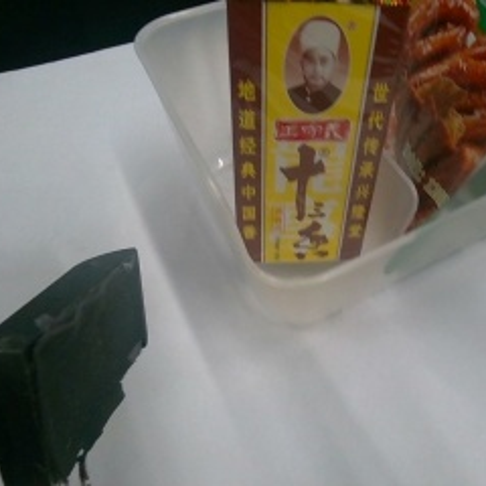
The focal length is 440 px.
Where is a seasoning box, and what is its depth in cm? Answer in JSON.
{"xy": [314, 49], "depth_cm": 14.5}
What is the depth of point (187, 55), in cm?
22.5
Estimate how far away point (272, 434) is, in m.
0.18
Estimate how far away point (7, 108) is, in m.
0.33
